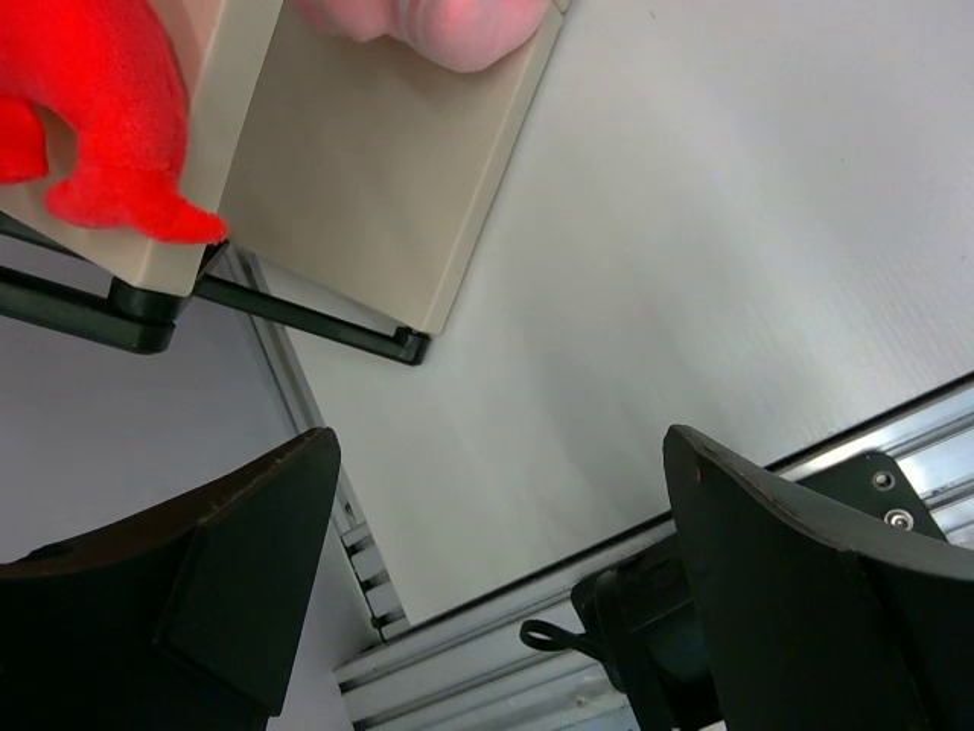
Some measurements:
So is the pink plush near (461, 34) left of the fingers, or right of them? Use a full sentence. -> Relative to the end effector, the pink plush near (461, 34) falls on the left.
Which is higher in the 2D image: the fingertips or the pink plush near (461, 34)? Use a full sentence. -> In the 2D image, the pink plush near (461, 34) appears higher than the fingertips.
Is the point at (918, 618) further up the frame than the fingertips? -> No.
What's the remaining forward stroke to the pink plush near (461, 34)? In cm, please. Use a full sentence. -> Along the tool axis, the pink plush near (461, 34) sits beyond the tool tip by 25.9 cm.
